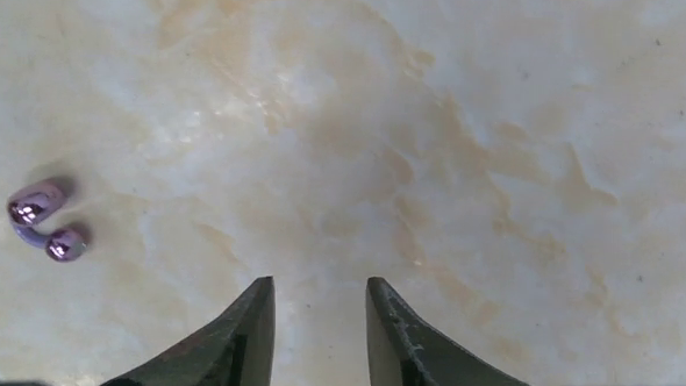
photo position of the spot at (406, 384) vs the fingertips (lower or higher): Lower.
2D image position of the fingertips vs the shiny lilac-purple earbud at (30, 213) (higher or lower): Lower.
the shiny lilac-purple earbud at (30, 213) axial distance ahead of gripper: 2.9 cm.
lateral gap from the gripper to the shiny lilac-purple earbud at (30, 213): Left by 9.8 cm.
